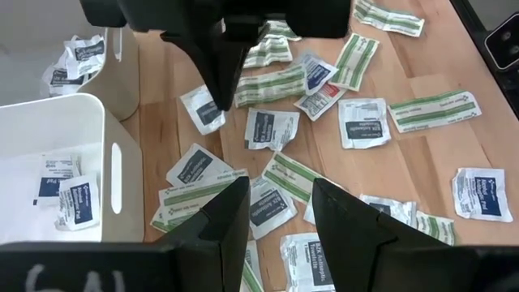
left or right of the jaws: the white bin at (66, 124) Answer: Left!
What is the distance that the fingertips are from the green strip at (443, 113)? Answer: The green strip at (443, 113) is 10.2 inches away.
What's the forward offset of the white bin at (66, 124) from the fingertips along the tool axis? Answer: Around 5.4 inches to go.
